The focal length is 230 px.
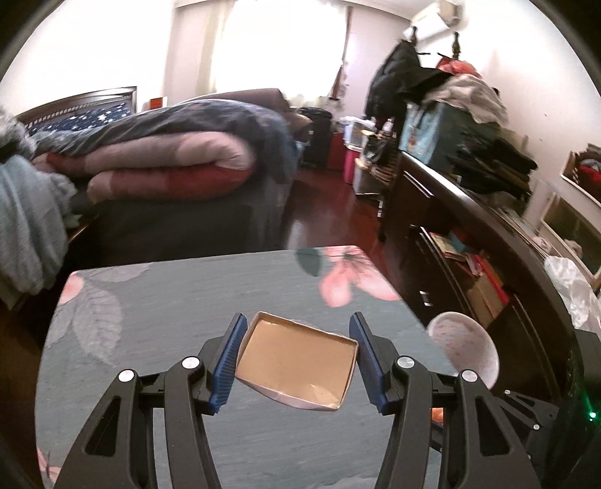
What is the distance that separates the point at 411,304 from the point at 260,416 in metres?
0.961

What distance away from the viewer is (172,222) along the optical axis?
1.776 feet

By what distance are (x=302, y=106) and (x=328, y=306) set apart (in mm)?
2947

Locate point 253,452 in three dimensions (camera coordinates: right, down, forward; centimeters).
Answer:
(-4.1, 18.3, 15.7)

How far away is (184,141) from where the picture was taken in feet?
1.445

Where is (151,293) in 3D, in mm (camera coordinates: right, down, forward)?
(-214, 52, 287)

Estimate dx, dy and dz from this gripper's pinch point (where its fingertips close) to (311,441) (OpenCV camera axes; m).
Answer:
(0.015, 0.146, 0.042)

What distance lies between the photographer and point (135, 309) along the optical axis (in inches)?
10.16

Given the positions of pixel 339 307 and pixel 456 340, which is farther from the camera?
pixel 456 340

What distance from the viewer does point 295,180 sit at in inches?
89.68

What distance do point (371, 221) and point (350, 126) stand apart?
113.4 centimetres

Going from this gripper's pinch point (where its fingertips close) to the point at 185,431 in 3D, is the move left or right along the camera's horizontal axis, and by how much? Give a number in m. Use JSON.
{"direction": "left", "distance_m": 0.030}

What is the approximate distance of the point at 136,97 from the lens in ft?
5.860

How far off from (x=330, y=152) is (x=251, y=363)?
9.296 ft

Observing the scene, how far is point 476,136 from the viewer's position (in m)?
0.534

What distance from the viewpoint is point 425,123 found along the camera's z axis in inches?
33.87

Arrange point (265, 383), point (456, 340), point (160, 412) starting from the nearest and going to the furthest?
point (265, 383)
point (160, 412)
point (456, 340)

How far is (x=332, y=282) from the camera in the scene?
36.7 cm

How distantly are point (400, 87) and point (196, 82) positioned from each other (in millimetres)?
2750

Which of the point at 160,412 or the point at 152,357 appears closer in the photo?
the point at 160,412

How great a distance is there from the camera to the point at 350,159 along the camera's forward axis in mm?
2269

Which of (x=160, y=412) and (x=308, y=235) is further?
(x=308, y=235)

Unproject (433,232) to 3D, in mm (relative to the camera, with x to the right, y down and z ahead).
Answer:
(650, -122, 951)

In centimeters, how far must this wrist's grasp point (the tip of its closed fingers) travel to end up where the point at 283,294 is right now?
20.1

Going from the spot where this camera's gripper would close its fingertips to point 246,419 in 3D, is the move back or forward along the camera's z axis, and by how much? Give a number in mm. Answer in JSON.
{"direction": "forward", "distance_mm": 53}

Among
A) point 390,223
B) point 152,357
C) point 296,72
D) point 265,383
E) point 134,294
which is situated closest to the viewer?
point 265,383

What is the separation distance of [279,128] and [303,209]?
1.303 meters
